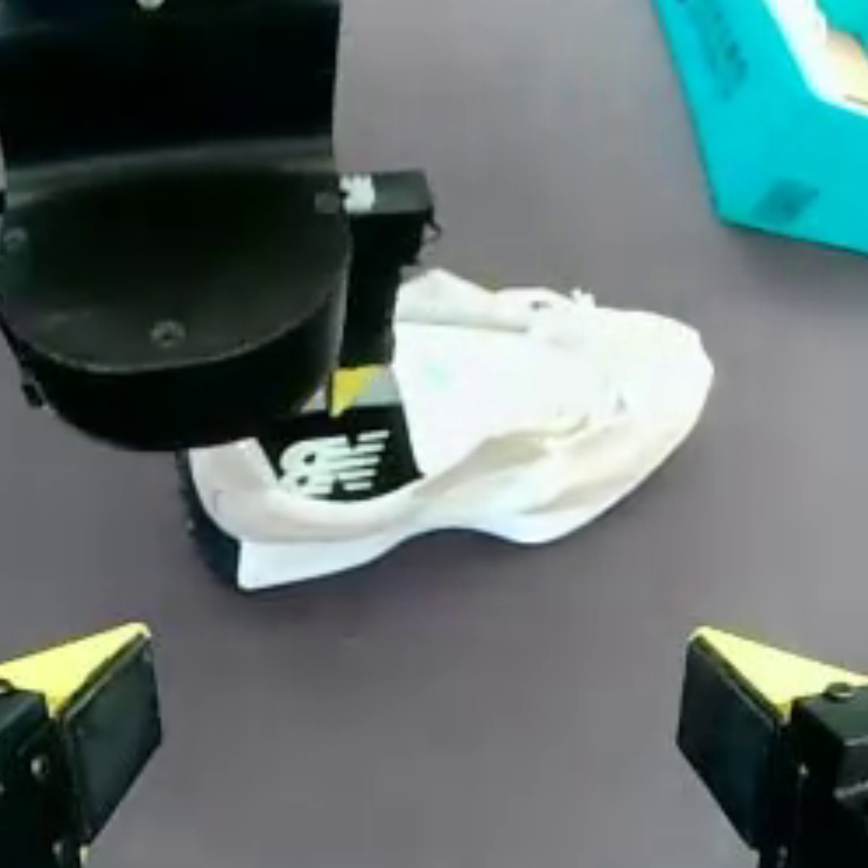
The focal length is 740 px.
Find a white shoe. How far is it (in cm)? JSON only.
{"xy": [547, 404], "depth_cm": 34.5}
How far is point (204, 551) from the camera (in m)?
0.359
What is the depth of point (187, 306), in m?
0.120
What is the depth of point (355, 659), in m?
0.347
